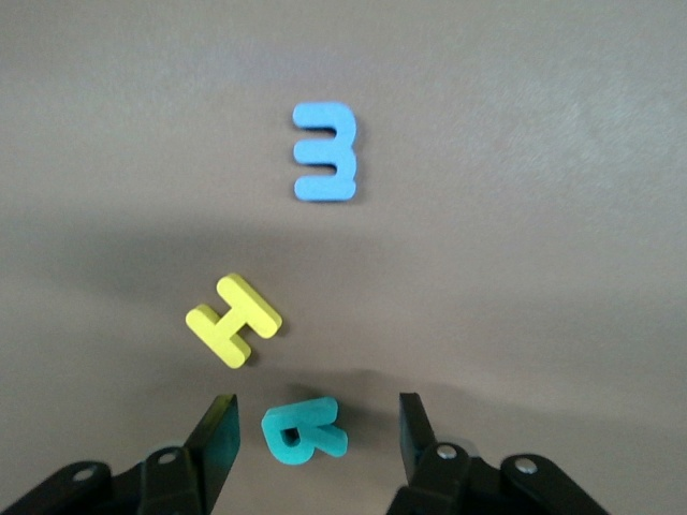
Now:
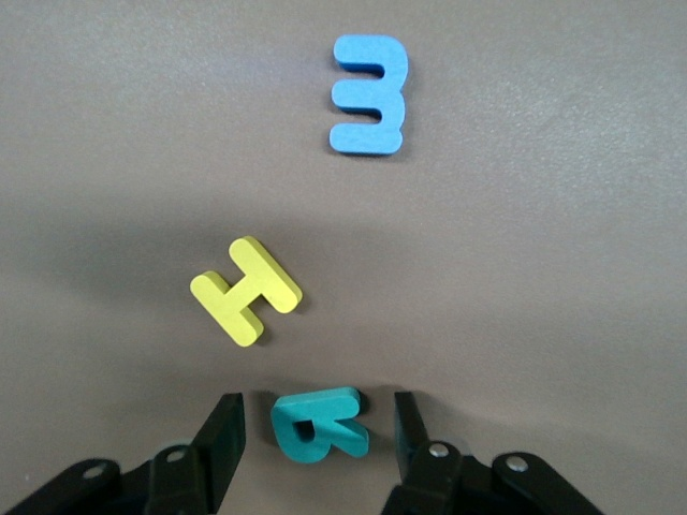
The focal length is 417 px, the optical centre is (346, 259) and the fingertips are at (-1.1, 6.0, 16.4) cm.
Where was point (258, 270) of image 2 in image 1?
[242, 303]
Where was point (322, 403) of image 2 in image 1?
[306, 412]
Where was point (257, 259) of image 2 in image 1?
[241, 294]
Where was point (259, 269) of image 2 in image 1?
[243, 303]
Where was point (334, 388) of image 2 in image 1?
[316, 398]
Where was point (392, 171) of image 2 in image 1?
[351, 211]
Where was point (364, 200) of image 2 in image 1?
[332, 232]
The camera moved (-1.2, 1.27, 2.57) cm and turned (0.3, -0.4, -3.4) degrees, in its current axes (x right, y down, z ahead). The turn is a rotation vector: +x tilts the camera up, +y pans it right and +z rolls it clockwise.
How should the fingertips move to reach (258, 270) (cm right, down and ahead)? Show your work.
Match in image 1: (242, 303)
Lens distortion: small
With the camera's turn undone = (242, 303) rotated by (-0.3, 0.4, 3.4) degrees = (243, 299)
Parallax in y = 299 - 270 = 29 px
Pixels from centre = 299 - 259 = 40 px
Depth = (focal length * move down - pixels from centre * move ahead) / parallax = (417 * 1.27 - 40 * 2.57) / 29 = (529.59 - 102.8) / 29 = 426.79 / 29 = 14.7 cm
Right of the camera = (x - centre x) * depth / focal length = (258 - 346) * 14.7 / 417 = -3.1 cm
Down from the camera = (y - centre y) * depth / focal length = (270 - 259) * 14.7 / 417 = 0.4 cm
From the fingertips = (right, down, depth) - fingertips = (-3.1, 0.4, 14.7) - (-1.1, 6.0, 16.4) = (-2.0, -5.6, -1.7) cm
Is that point where the fingertips would close? no
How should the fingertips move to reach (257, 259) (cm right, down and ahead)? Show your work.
Match in image 1: (241, 294)
Lens distortion: small
With the camera's turn undone = (241, 294) rotated by (-0.3, 0.4, 3.4) degrees = (242, 290)
Parallax in y = 290 - 259 = 31 px
Pixels from centre = 290 - 259 = 31 px
Depth = (focal length * move down - pixels from centre * move ahead) / parallax = (417 * 1.27 - 31 * 2.57) / 31 = (529.59 - 79.67) / 31 = 449.92 / 31 = 14.5 cm
Right of the camera = (x - centre x) * depth / focal length = (257 - 346) * 14.5 / 417 = -3.1 cm
Down from the camera = (y - centre y) * depth / focal length = (259 - 259) * 14.5 / 417 = 0.0 cm
From the fingertips = (right, down, depth) - fingertips = (-3.1, 0.0, 14.5) - (-1.1, 6.0, 16.4) = (-2.0, -6.0, -1.9) cm
Is that point where the fingertips would close? no
